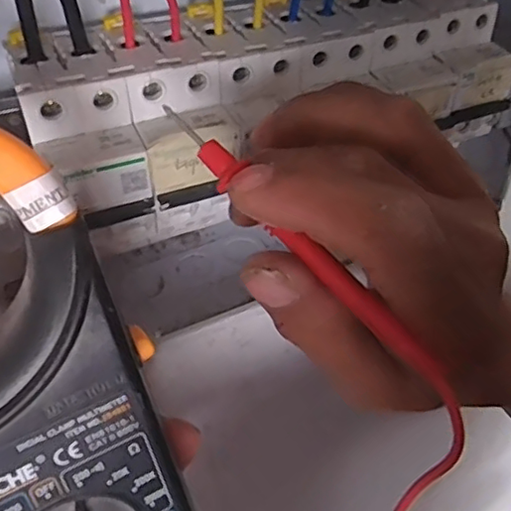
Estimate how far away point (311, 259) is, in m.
0.170
